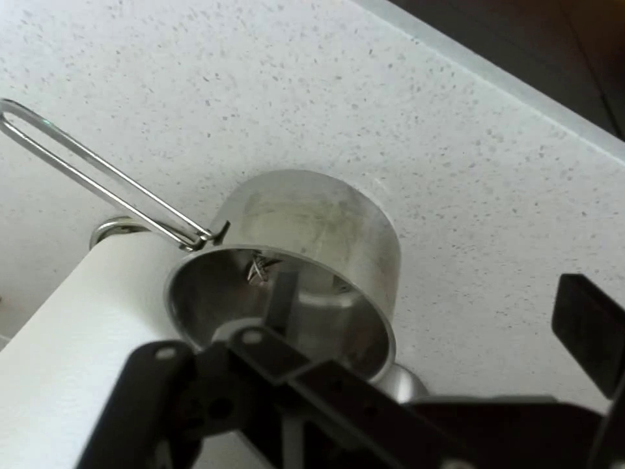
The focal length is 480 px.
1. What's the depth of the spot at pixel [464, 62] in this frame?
It's roughly 29.0 centimeters from the lens.
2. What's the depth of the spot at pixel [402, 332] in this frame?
It's roughly 46.9 centimeters from the lens.
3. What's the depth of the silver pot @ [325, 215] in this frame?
It's roughly 31.8 centimeters from the lens.
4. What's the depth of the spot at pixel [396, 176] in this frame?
It's roughly 35.2 centimeters from the lens.
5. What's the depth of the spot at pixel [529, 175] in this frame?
It's roughly 32.4 centimeters from the lens.
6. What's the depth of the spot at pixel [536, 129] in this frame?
It's roughly 30.2 centimeters from the lens.
